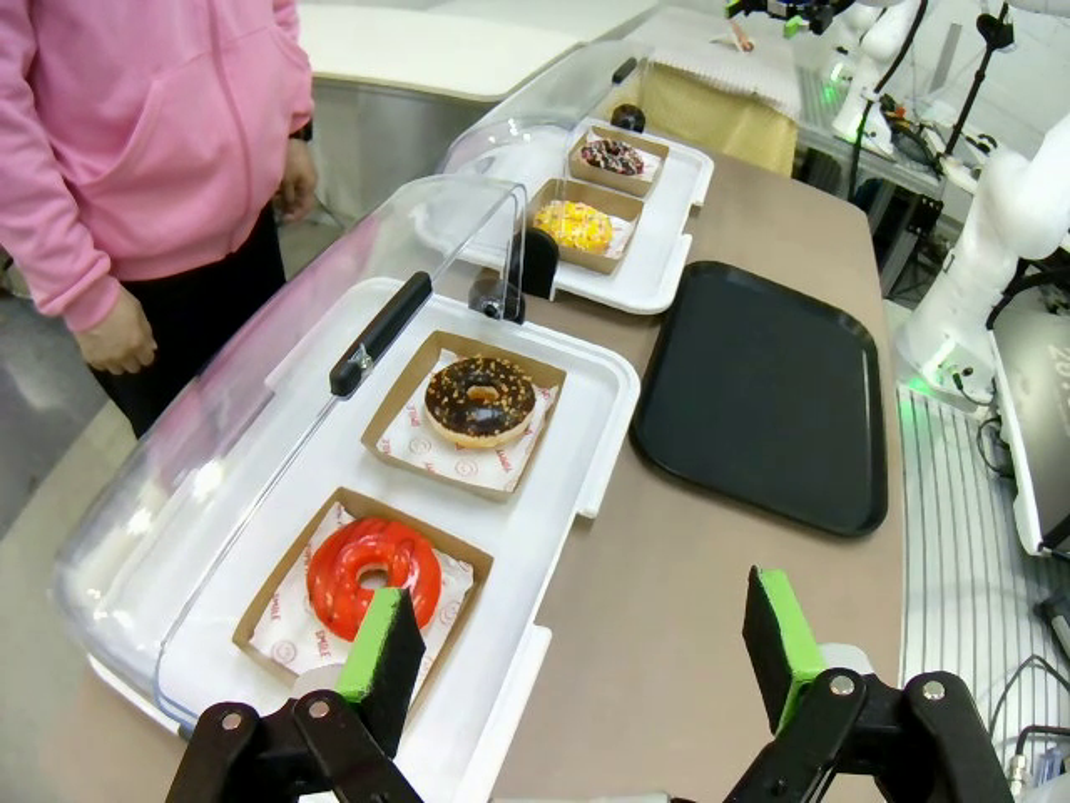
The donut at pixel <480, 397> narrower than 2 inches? No.
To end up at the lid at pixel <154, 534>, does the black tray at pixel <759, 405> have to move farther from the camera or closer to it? Closer.
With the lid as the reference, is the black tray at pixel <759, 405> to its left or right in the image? Right.
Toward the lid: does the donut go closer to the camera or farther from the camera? Closer.
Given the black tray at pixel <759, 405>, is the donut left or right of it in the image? Left.
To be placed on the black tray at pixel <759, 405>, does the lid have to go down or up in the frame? Up.
